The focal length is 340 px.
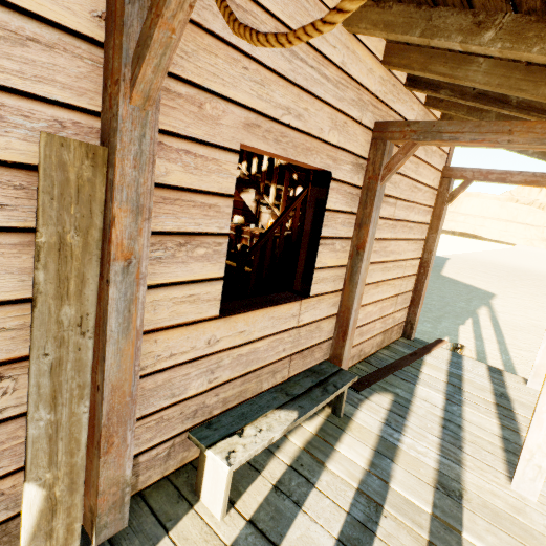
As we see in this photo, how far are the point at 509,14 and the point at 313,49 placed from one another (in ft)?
3.80

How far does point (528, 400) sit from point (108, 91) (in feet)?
17.2

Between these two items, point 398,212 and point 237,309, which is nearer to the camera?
point 237,309

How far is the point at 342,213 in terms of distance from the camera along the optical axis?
3.15 meters

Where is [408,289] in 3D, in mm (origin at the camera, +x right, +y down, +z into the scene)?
(2145, 261, 5220)

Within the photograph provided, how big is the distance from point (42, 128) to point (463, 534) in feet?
10.7

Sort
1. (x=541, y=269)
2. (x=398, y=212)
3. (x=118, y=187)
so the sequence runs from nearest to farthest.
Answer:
(x=118, y=187), (x=398, y=212), (x=541, y=269)

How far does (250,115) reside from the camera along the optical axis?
2056 millimetres

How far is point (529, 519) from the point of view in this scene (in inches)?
93.1

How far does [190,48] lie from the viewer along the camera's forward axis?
167cm

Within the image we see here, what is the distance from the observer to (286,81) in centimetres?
219

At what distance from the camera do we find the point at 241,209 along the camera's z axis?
7.93 metres

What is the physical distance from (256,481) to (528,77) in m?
3.44

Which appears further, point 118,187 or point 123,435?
point 123,435

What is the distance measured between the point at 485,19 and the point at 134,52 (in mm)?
1939

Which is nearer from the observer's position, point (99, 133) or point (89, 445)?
point (99, 133)

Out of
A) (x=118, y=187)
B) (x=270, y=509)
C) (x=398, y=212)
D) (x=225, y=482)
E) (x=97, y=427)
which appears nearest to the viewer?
(x=118, y=187)

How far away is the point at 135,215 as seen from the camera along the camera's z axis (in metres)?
1.52

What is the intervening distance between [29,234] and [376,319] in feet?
13.2

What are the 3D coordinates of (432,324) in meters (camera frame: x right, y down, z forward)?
(3.85, 1.23, 7.94)

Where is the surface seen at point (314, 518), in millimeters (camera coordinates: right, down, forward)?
(273, 1573, 2168)

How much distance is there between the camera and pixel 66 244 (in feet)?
4.63

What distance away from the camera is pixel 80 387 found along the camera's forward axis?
1.51 m
